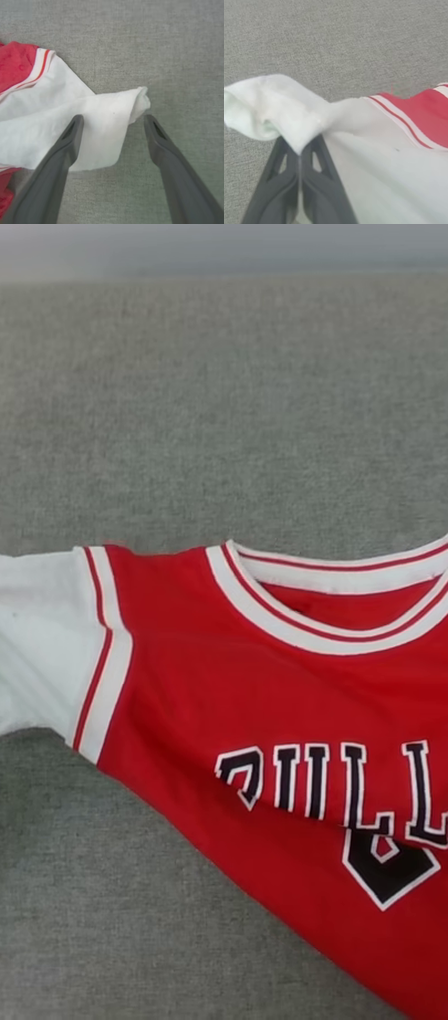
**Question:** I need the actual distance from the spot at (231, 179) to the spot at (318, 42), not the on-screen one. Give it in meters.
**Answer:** 0.156

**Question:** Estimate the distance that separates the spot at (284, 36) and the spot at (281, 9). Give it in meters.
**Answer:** 0.051

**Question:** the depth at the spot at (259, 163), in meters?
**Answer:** 0.213

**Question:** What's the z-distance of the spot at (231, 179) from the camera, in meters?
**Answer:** 0.206

